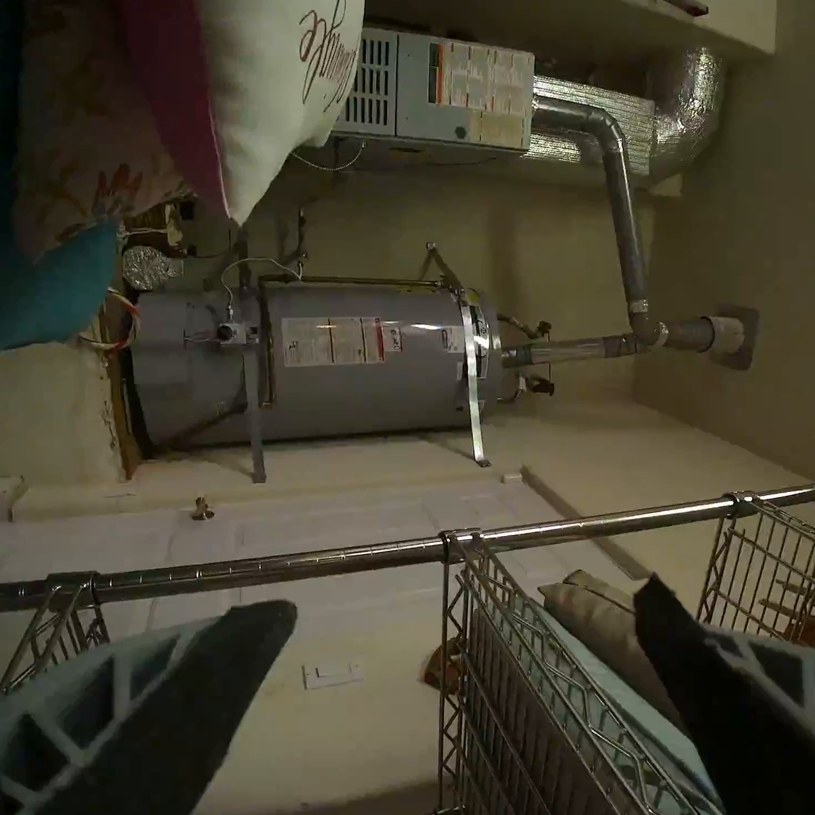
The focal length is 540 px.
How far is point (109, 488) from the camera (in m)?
1.749
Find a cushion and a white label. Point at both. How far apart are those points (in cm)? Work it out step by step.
Cushion: at (597, 610), depth: about 52.5 cm
White label: at (316, 342), depth: about 198.9 cm
Gap across the image: about 92.1 cm
Depth gap = 198.9 - 52.5 = 146.4 cm
Total distance = sqrt(gap across the image^2 + depth gap^2) = sqrt(92.1^2 + 146.4^2) = 173.0 cm
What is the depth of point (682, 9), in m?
1.776
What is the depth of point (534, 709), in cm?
43.3
